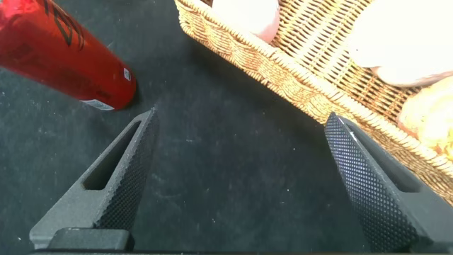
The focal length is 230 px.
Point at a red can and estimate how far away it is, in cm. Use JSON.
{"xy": [67, 60], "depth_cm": 15.8}
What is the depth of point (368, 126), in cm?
16.8
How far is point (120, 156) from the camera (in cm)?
9.3
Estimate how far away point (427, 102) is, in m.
0.172
